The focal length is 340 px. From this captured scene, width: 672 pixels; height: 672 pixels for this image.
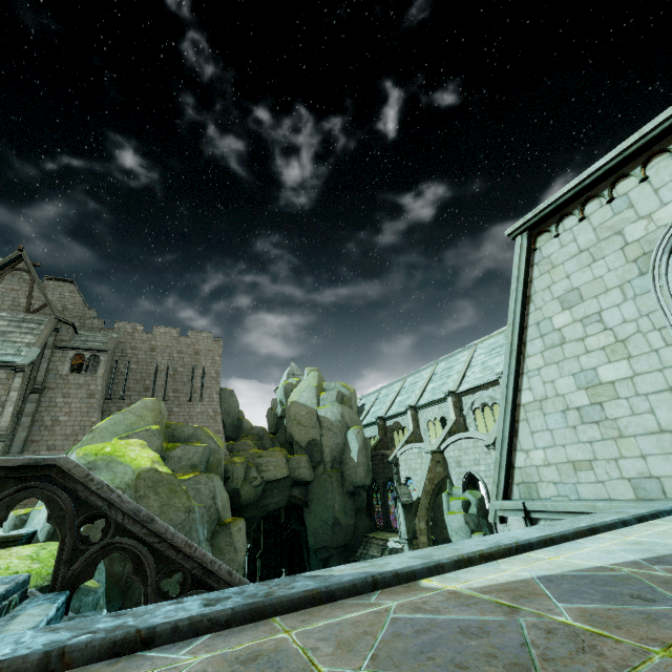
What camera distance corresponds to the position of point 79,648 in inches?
64.9

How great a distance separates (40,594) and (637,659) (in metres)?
5.05

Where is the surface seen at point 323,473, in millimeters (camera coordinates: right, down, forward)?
(-1160, 13165, 32281)

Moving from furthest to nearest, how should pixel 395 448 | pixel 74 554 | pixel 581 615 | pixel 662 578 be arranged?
1. pixel 395 448
2. pixel 74 554
3. pixel 662 578
4. pixel 581 615

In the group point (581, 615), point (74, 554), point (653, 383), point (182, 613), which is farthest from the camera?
point (653, 383)

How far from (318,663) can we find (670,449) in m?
6.80

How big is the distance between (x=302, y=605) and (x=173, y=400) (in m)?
32.8

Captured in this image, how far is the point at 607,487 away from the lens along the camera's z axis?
6133 millimetres

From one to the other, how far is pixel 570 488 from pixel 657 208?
17.8 feet

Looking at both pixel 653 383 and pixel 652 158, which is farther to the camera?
pixel 652 158

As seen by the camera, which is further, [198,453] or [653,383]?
[198,453]

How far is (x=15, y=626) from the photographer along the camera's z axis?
2504 mm

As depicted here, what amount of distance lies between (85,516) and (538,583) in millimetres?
4494

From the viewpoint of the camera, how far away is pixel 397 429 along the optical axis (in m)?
38.6

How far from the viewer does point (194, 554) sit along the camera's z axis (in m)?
4.01

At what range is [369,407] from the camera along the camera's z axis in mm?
48031

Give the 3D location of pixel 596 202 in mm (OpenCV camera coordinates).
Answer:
(5324, -2731, 6855)

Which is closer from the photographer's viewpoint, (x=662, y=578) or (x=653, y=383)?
(x=662, y=578)

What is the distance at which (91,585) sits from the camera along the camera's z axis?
22.3 ft

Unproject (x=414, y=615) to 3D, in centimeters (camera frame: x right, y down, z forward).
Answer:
(44, 158, 189)

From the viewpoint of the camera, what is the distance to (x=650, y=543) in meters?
3.05

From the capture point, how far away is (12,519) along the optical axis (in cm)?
1309

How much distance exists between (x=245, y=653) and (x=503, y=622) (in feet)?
4.27
